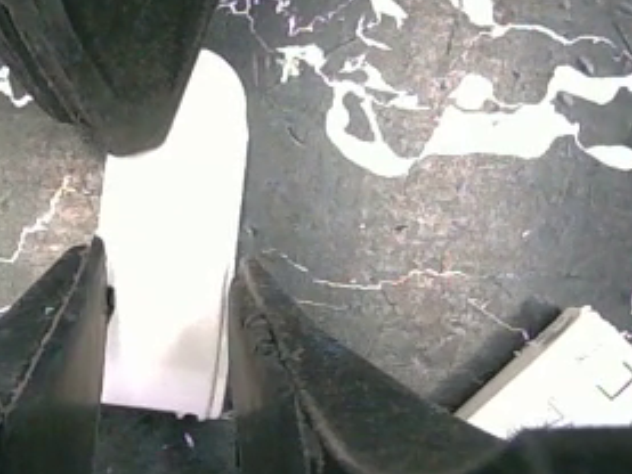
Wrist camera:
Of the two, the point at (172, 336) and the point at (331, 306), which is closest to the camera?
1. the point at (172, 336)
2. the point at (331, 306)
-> 1
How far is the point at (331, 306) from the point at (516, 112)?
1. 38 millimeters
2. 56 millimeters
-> 2
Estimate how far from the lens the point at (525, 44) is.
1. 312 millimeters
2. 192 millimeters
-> 2
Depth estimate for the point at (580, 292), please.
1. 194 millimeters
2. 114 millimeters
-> 1
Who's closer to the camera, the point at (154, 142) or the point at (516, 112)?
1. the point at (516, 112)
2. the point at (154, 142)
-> 2
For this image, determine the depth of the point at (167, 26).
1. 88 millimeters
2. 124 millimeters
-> 2
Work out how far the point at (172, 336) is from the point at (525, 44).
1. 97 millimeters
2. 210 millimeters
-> 1
